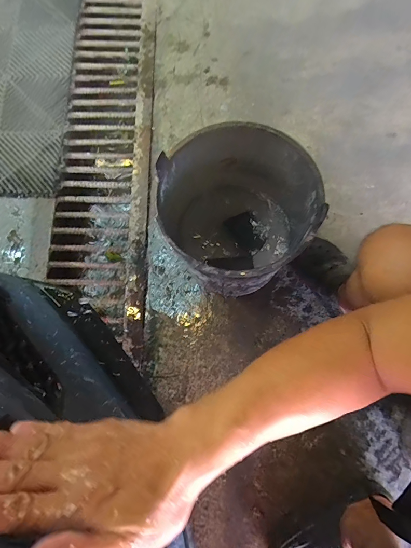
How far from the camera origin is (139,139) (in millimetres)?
933

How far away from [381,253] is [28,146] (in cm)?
97.9

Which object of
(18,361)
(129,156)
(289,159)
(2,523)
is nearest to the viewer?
(2,523)

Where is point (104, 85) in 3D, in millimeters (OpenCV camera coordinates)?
(-318, -590, 995)

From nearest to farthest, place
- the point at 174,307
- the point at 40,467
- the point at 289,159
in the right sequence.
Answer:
the point at 40,467 → the point at 289,159 → the point at 174,307

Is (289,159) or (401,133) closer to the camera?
(289,159)

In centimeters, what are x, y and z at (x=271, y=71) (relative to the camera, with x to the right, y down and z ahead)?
(19.9, -61.5, 96.4)

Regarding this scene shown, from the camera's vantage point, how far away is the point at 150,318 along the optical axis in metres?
0.825

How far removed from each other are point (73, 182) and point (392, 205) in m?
0.899

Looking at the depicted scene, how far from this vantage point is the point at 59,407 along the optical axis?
1.615ft

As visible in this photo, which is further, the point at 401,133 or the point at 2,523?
the point at 401,133

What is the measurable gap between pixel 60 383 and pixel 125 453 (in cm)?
32.5

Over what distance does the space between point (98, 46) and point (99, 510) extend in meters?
1.224

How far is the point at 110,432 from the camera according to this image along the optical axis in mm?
266

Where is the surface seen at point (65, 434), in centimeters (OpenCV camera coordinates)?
(-11.6, 13.2, 26.2)

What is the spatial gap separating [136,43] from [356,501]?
137.4 centimetres

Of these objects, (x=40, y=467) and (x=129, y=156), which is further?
(x=129, y=156)

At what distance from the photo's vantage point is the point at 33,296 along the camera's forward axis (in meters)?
0.571

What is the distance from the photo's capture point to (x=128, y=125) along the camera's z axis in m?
0.986

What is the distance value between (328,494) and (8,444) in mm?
690

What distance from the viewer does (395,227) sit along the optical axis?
369mm

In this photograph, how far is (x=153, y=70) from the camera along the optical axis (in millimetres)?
1006

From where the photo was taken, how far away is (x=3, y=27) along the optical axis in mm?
1038
